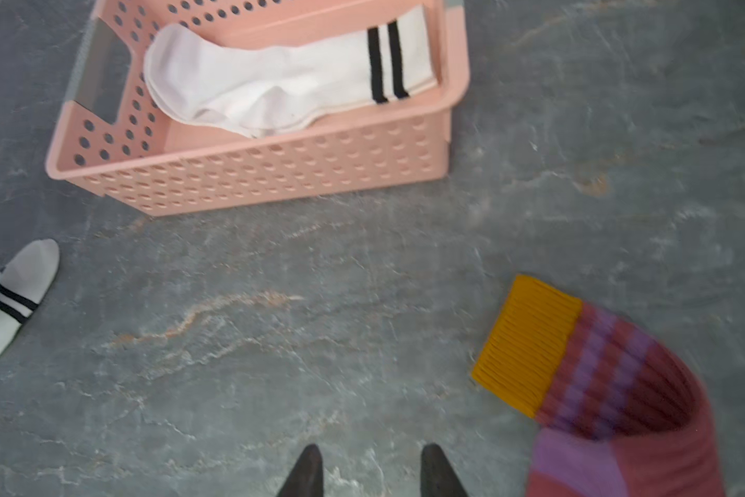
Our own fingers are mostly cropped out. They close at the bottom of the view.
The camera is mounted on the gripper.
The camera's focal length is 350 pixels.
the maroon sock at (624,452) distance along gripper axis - 5.1 cm.
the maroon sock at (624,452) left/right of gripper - Right.
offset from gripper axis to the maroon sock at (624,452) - 12.0 cm right, then 5.9 cm down.
